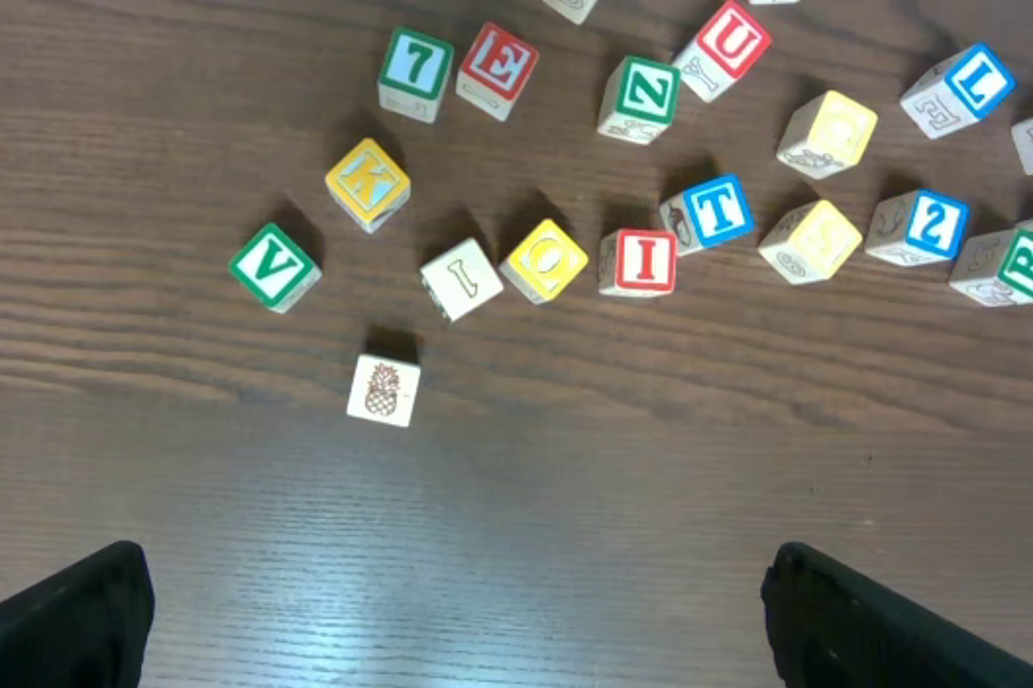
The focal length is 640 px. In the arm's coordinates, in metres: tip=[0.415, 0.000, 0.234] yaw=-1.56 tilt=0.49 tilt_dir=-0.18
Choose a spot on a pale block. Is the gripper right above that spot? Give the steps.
Pale block: at (383, 382)
Going straight down, the gripper lands at: (404, 431)
Offset right in the image ≈ -0.011 m
Offset up in the image ≈ 0.026 m
Image right, in the arm's axes = (cos(yaw), sin(yaw)) = (cos(-1.56), sin(-1.56)) = (0.011, -1.000)
Image up, in the arm's axes = (-sin(yaw), cos(yaw)) = (1.000, 0.011)
Move = offset right × image right + offset up × image up = -0.011 × (0.011, -1.000) + 0.026 × (1.000, 0.011) = (0.026, 0.011) m
Target = tip + move = (0.415, 0.000) + (0.026, 0.011) = (0.441, 0.011) m
Length of the move = √(0.026² + 0.011²) = 0.028 m
Lined up (within 0.02 m)? 0.028 ≥ 0.02, so no
